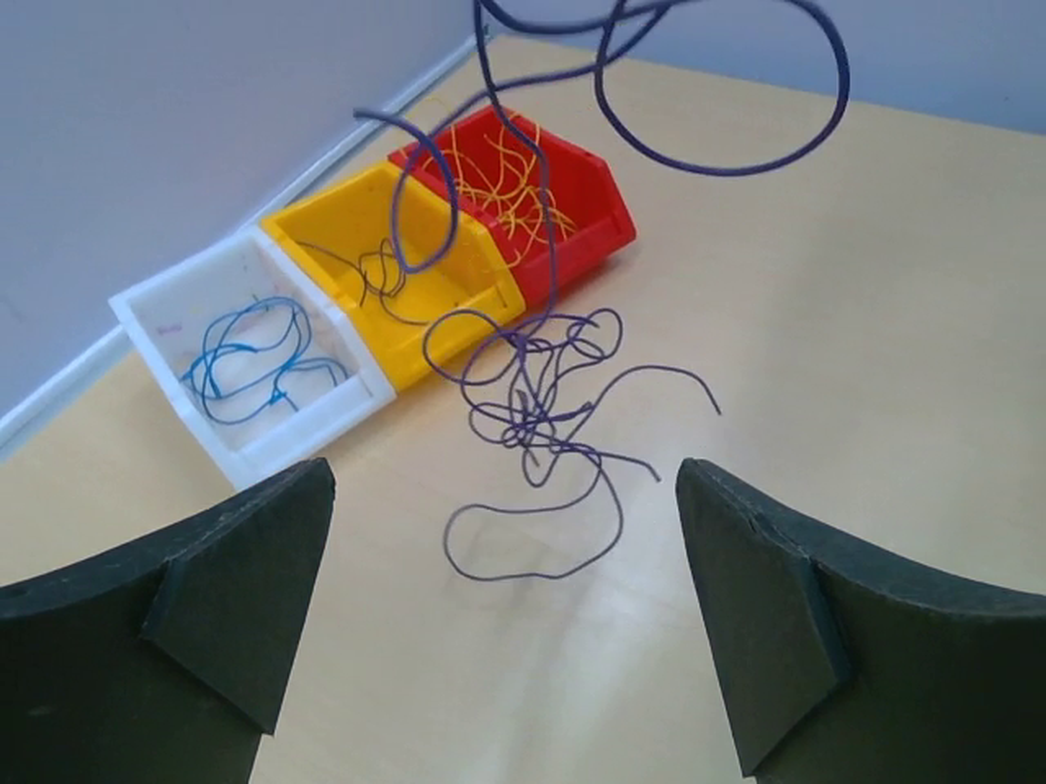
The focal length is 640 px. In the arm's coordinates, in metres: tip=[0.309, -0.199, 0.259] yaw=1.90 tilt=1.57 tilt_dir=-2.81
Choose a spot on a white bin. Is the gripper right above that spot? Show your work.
White bin: pixel (169, 311)
Where the gripper would land: (563, 720)
Gap right in the image ≈ -0.284 m
Gap up in the image ≈ 0.274 m
Image right, in the arm's axes = (cos(yaw), sin(yaw)) = (cos(1.90), sin(1.90)) = (-0.323, 0.946)
Image up, in the arm's axes = (-sin(yaw), cos(yaw)) = (-0.946, -0.323)
Move = gap right × image right + gap up × image up = -0.284 × (-0.323, 0.946) + 0.274 × (-0.946, -0.323) = (-0.167, -0.357) m
New position = tip + move = (0.309, -0.199) + (-0.167, -0.357) = (0.142, -0.556) m
Distance to move = √((-0.167)² + (-0.357)²) = 0.394 m
Lined up (within 0.02 m)? 0.394 ≥ 0.02, so no
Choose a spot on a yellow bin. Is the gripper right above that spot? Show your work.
Yellow bin: pixel (332, 232)
Where the gripper would land: (563, 720)
Gap right in the image ≈ -0.176 m
Gap up in the image ≈ 0.364 m
Image right, in the arm's axes = (cos(yaw), sin(yaw)) = (cos(1.90), sin(1.90)) = (-0.323, 0.946)
Image up, in the arm's axes = (-sin(yaw), cos(yaw)) = (-0.946, -0.323)
Move = gap right × image right + gap up × image up = -0.176 × (-0.323, 0.946) + 0.364 × (-0.946, -0.323) = (-0.287, -0.284) m
New position = tip + move = (0.309, -0.199) + (-0.287, -0.284) = (0.022, -0.483) m
Distance to move = √((-0.287)² + (-0.284)²) = 0.404 m
Lined up (within 0.02 m)? 0.404 ≥ 0.02, so no
